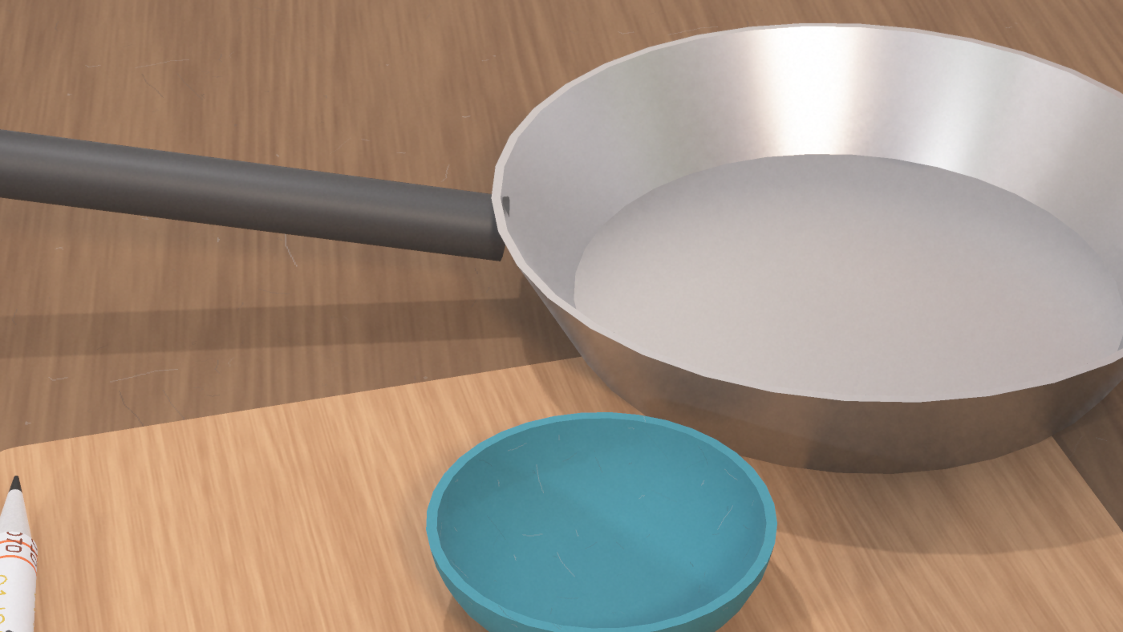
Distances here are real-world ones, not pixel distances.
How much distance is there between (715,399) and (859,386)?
7.3 centimetres

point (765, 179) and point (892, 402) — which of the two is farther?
point (765, 179)

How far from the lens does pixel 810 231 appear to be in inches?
31.27

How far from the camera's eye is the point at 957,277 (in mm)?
769

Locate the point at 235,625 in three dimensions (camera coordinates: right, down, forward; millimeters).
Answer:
(-92, 88, 631)

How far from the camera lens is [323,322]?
75.9 centimetres

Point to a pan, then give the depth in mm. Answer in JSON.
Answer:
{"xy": [758, 235], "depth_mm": 792}

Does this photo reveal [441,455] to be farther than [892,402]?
Yes

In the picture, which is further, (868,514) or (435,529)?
(868,514)

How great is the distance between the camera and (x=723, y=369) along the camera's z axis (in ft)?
2.379

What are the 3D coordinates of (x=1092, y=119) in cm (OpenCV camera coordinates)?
(18.9, -7.0, 79.6)

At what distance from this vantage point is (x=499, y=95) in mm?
890

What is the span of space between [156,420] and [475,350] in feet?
0.352

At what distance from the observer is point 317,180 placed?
72.6cm

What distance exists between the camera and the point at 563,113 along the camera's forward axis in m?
0.793

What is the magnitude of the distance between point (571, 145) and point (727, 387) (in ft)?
0.552

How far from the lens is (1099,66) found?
0.907 meters

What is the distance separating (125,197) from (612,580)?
0.677 ft
